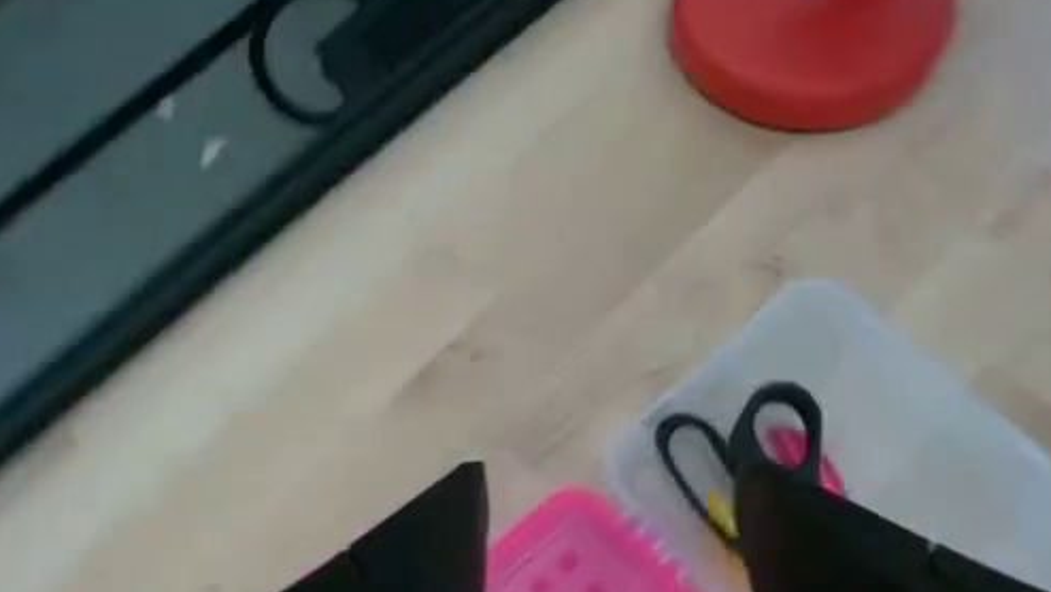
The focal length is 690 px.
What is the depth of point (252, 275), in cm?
35.6
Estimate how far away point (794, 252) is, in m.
0.33
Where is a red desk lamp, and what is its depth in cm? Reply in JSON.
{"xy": [805, 45], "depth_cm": 33.9}
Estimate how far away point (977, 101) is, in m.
0.35
